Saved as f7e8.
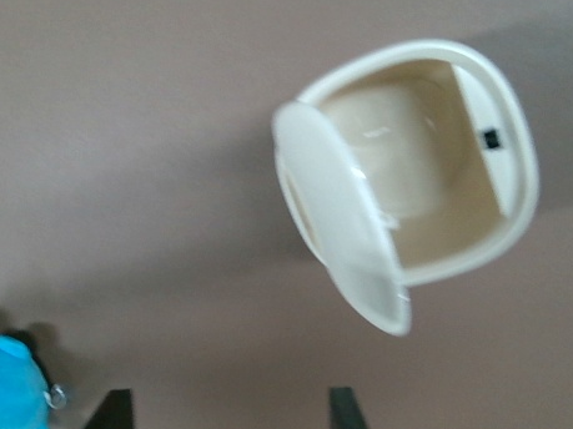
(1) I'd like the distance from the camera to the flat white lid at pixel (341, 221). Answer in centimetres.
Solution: 24.3
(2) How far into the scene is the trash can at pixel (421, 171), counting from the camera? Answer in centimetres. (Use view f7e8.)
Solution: 38.5
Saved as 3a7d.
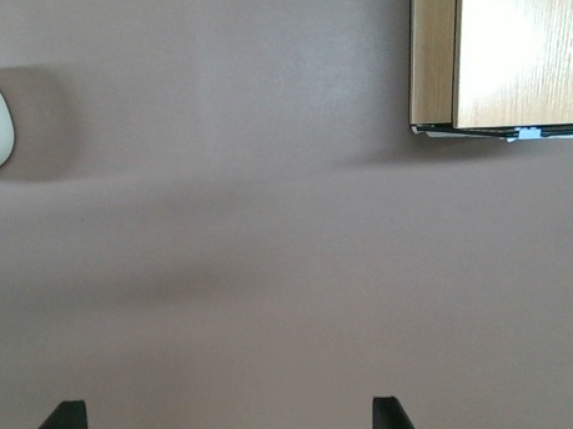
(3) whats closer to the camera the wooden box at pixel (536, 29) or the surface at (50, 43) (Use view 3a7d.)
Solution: wooden box at pixel (536, 29)
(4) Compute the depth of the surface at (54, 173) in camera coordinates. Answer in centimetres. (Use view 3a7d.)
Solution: 60.0
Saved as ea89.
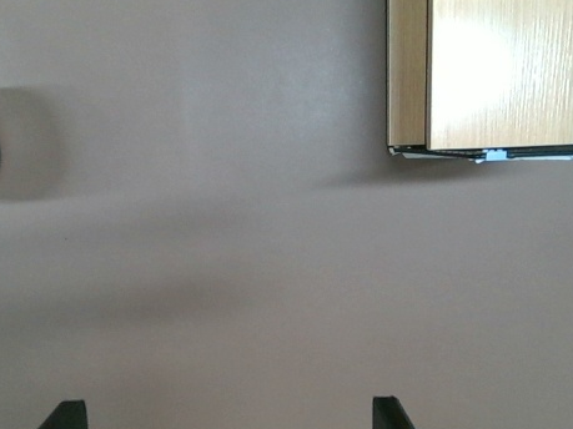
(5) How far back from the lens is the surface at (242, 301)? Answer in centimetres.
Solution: 64.0
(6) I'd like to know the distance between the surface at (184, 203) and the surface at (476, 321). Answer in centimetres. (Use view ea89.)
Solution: 42.5
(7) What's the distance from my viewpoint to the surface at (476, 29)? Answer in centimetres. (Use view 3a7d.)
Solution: 43.4
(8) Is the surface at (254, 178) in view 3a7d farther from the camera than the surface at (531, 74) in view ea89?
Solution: Yes
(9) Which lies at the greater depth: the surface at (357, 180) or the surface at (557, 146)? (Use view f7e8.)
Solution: surface at (557, 146)
